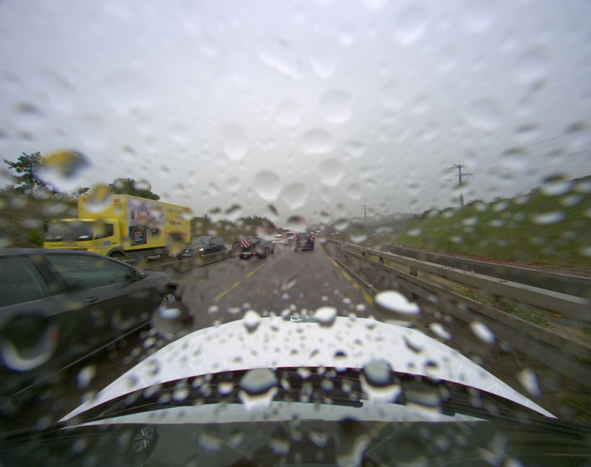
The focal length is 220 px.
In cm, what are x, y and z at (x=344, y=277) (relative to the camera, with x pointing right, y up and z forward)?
(152, -150, 745)

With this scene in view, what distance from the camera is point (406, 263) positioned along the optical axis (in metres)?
4.80

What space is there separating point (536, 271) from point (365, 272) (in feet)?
20.5

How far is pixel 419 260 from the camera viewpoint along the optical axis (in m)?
4.42

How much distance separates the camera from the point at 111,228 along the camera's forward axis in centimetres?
1081

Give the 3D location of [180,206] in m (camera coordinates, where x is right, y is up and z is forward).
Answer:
(-8.81, 1.89, 16.37)

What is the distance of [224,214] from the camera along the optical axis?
12599mm

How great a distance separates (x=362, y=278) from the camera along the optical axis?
677 cm

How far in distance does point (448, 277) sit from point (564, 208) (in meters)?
1.97

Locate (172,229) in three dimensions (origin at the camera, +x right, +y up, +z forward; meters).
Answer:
(-8.80, 0.16, 15.32)

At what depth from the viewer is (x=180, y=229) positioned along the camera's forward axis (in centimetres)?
1629

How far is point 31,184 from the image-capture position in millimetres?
37759

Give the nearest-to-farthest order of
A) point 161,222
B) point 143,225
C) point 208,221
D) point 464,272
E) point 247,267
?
1. point 464,272
2. point 247,267
3. point 143,225
4. point 161,222
5. point 208,221

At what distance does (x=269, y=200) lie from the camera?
13.0m

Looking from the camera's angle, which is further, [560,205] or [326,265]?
[326,265]

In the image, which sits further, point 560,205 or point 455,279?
point 455,279

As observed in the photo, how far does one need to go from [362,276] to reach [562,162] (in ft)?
19.1

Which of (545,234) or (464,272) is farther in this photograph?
(464,272)

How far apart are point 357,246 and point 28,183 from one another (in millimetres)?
56527

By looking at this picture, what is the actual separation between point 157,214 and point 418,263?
14748mm

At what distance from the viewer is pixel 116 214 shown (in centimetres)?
1225

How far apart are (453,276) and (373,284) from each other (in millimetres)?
2778

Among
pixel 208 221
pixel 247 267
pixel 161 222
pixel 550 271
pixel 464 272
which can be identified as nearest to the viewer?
pixel 550 271
